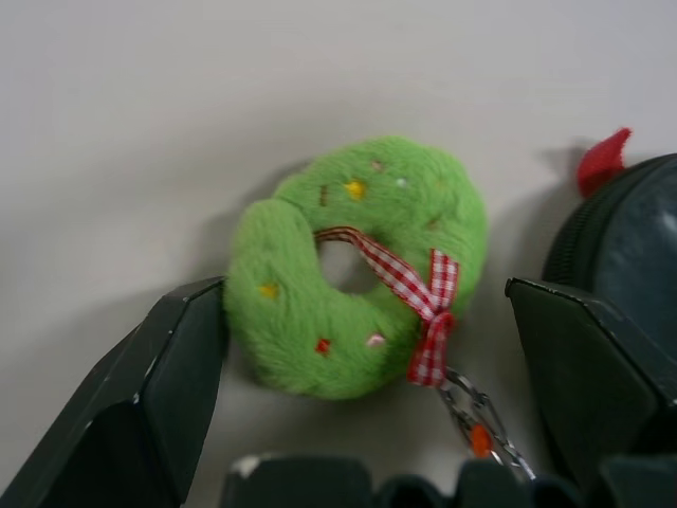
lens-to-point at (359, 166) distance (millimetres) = 101
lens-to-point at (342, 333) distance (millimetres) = 91
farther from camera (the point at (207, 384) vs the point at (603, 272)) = point at (603, 272)
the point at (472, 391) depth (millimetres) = 102
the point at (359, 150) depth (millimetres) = 102
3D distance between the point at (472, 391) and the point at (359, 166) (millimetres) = 61
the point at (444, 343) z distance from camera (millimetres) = 97
